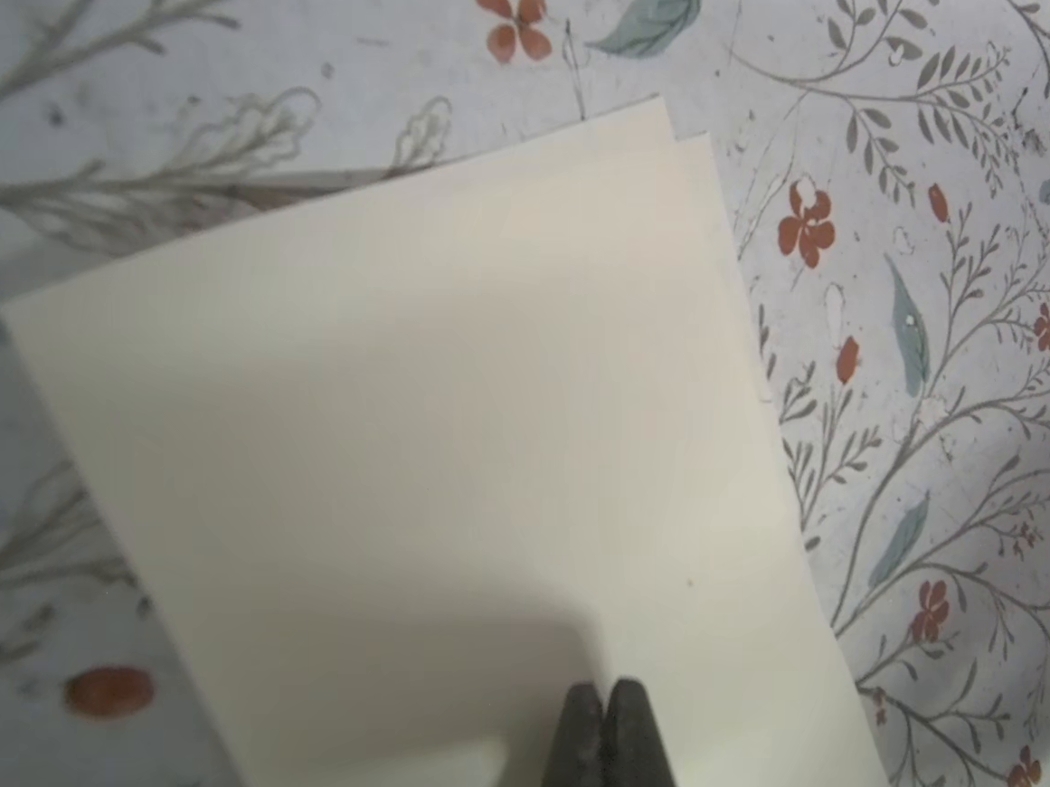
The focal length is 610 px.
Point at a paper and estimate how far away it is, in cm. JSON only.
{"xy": [411, 413], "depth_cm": 8.4}
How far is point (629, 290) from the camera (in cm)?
10.3
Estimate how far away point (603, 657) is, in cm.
10.1
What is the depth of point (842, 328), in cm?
13.2
